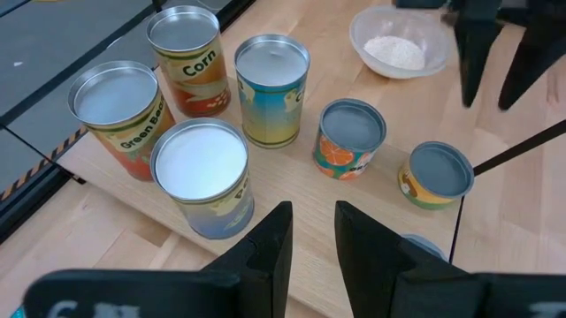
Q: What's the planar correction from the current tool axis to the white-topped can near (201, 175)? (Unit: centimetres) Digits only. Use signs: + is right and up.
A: [-7, -2]
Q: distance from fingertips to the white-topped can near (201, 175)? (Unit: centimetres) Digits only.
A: 11
